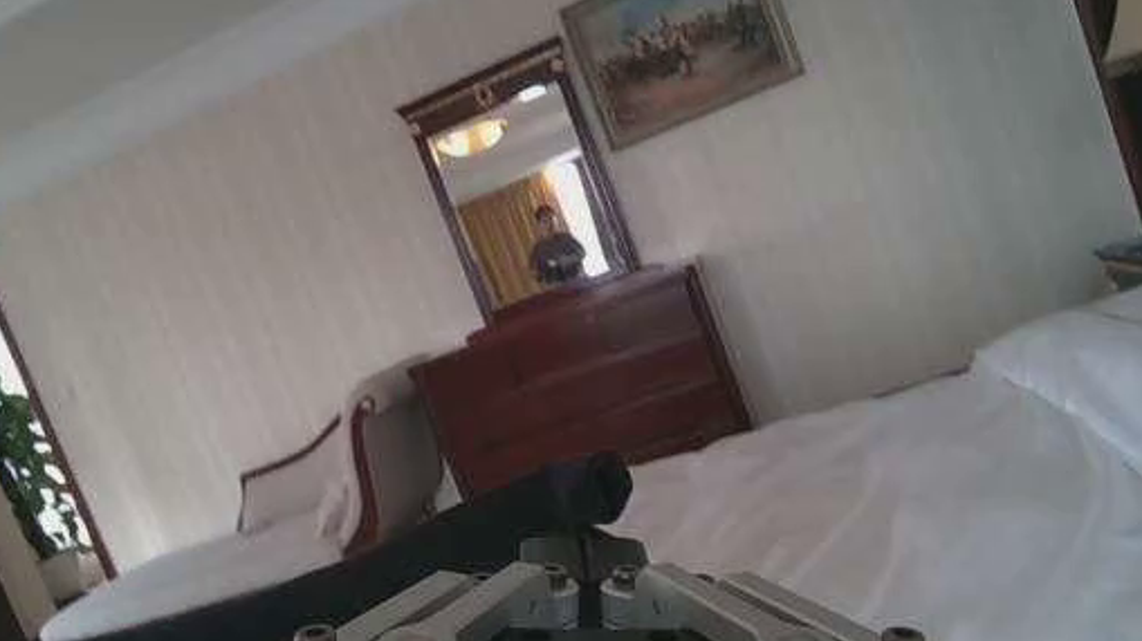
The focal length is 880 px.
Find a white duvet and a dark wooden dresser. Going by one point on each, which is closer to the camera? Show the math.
White duvet: at (1051, 507), depth ≈ 92.9 cm
Dark wooden dresser: at (613, 366), depth ≈ 326.0 cm
Depths: 92.9 < 326.0
Answer: white duvet
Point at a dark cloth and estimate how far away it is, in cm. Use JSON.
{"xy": [557, 256], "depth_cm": 370.1}
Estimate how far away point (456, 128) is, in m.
3.682
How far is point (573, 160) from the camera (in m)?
3.610
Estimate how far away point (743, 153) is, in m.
3.500
